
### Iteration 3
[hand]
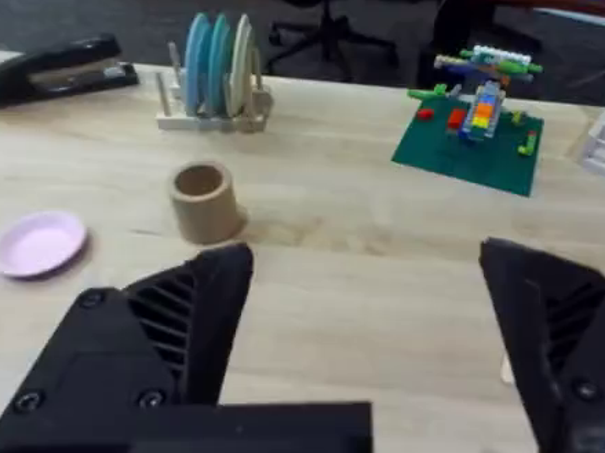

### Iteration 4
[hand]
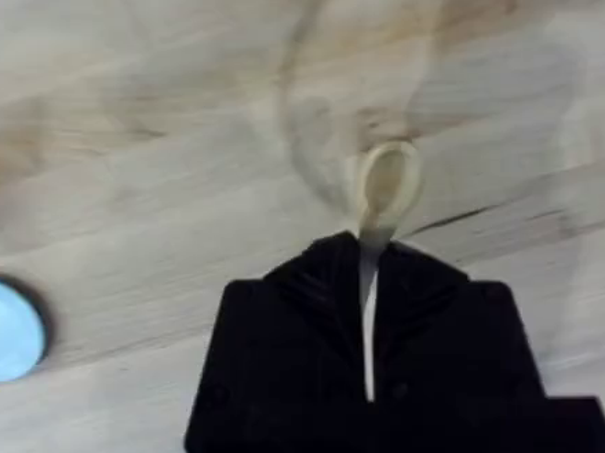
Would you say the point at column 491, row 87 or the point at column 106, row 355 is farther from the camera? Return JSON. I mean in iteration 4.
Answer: {"value": "point at column 106, row 355"}
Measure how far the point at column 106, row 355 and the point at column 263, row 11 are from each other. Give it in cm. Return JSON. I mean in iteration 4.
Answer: {"value_cm": 26.4}
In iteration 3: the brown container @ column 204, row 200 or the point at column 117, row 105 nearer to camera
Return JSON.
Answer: {"value": "brown container @ column 204, row 200"}
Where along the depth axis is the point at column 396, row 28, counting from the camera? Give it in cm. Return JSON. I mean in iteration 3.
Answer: {"value_cm": 271.5}
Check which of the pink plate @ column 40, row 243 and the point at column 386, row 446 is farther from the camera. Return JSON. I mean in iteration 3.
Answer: {"value": "pink plate @ column 40, row 243"}
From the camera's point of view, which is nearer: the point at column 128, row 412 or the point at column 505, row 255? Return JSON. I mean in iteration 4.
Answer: {"value": "point at column 505, row 255"}
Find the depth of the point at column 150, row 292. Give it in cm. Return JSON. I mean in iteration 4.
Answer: {"value_cm": 36.5}
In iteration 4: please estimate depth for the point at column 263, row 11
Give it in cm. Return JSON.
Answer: {"value_cm": 29.7}
